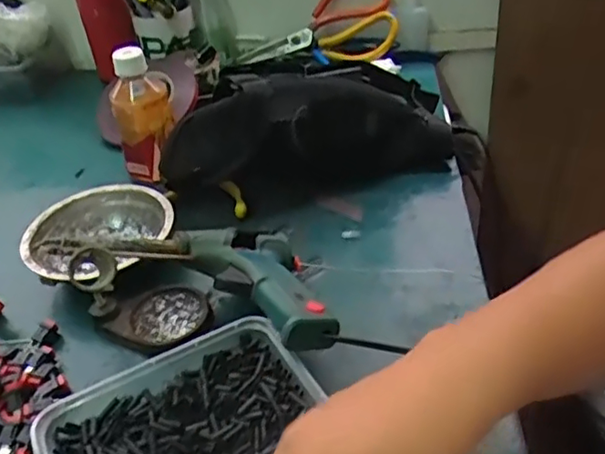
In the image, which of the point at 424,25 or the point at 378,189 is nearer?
the point at 378,189

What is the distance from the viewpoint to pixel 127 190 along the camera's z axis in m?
0.559

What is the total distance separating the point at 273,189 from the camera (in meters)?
0.580

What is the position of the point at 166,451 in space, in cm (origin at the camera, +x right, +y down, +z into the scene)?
(-8.3, 13.7, 36.8)

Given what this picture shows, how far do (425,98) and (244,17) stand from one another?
18.22 inches

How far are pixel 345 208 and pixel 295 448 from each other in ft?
1.059

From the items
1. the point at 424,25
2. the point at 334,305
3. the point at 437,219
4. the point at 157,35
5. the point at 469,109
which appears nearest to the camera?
the point at 334,305

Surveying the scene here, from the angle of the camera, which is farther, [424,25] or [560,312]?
[424,25]

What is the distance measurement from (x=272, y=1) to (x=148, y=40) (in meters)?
0.239

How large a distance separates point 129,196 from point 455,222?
297 mm

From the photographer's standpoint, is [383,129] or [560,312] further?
[383,129]

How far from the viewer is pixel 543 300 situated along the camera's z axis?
0.303 meters

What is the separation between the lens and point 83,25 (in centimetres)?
80.0

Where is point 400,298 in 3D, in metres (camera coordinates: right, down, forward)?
(0.077, 0.056, 0.478)

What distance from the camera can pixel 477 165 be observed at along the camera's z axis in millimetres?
860

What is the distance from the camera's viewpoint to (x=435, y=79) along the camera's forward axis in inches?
26.97

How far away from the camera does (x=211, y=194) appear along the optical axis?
59.4 centimetres

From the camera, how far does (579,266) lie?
308mm

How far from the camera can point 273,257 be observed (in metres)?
0.465

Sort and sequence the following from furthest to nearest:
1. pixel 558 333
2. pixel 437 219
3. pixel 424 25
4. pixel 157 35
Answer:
pixel 157 35 → pixel 424 25 → pixel 437 219 → pixel 558 333

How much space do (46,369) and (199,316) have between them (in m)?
0.115

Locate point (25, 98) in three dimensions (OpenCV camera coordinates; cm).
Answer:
(-36.9, -17.2, 80.7)

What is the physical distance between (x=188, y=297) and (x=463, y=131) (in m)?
0.422
